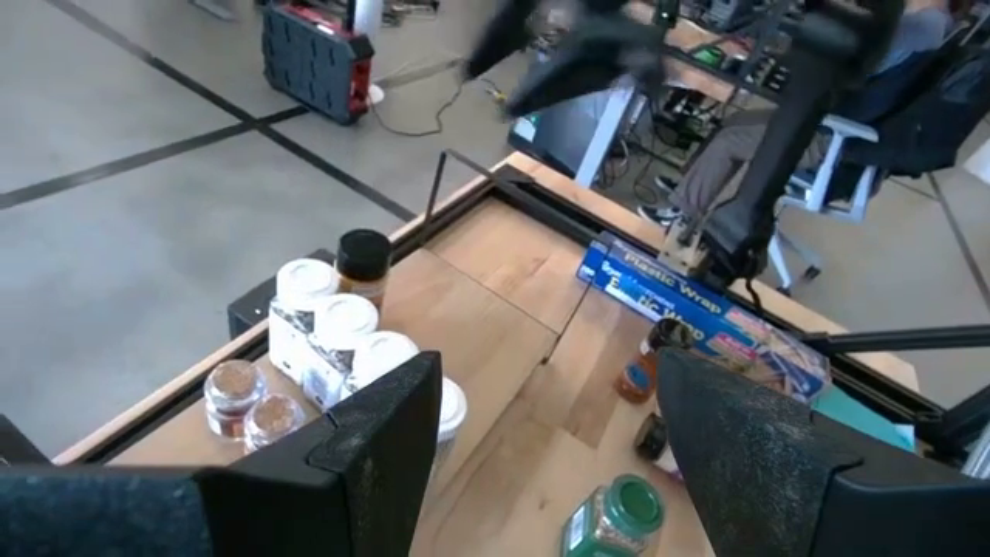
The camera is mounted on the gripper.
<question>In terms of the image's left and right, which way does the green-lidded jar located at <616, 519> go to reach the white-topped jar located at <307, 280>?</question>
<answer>Left</answer>
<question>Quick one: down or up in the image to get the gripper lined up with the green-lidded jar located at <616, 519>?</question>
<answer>Down</answer>
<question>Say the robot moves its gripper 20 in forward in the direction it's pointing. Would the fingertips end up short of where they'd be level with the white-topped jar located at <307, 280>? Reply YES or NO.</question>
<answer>NO</answer>
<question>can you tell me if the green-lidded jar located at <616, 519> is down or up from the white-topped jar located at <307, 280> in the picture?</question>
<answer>Down</answer>
